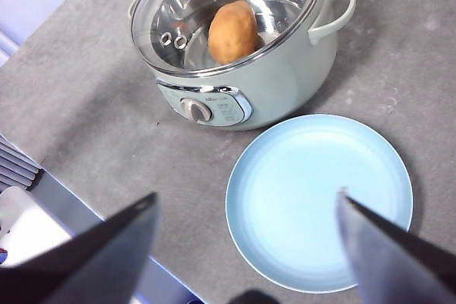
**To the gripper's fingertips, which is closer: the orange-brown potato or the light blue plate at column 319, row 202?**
The light blue plate.

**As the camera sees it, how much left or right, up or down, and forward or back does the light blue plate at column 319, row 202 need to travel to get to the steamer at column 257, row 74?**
Left 0.070 metres, up 0.140 metres and back 0.026 metres.

